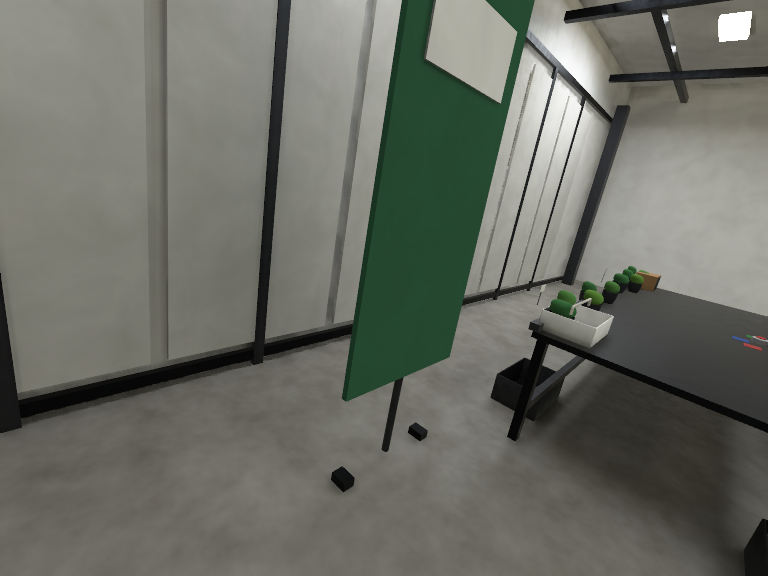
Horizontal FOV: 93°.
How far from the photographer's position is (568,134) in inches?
229.33

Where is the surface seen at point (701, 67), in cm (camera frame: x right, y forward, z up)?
(540.2, 619.6, 375.2)

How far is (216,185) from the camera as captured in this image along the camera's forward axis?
220.7cm

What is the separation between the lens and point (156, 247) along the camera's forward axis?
2.141m

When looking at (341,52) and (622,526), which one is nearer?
(622,526)

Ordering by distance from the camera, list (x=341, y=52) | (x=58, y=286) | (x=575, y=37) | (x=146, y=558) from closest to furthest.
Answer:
(x=146, y=558) < (x=58, y=286) < (x=341, y=52) < (x=575, y=37)

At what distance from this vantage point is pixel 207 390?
95.22 inches

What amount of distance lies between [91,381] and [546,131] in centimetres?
580.0

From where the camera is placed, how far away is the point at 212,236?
2.285 m

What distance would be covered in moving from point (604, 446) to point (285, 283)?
101.52 inches

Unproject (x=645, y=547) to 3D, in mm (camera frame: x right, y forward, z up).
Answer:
(1297, 1806, -1287)

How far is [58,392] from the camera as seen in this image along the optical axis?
6.508 feet

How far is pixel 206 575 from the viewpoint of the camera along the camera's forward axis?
136.8 cm

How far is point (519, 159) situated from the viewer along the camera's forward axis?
4.896 metres

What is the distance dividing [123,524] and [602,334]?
104.40 inches

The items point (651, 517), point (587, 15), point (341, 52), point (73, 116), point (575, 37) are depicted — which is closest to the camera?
point (73, 116)

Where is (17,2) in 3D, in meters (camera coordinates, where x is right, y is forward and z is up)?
(-1.458, 1.449, 1.136)

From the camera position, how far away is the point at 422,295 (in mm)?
1801

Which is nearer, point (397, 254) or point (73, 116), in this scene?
point (397, 254)

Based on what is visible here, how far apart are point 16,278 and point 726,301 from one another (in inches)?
385.80

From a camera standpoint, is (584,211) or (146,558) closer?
(146,558)

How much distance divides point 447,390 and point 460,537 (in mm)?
1281

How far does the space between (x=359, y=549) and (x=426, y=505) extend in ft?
1.377
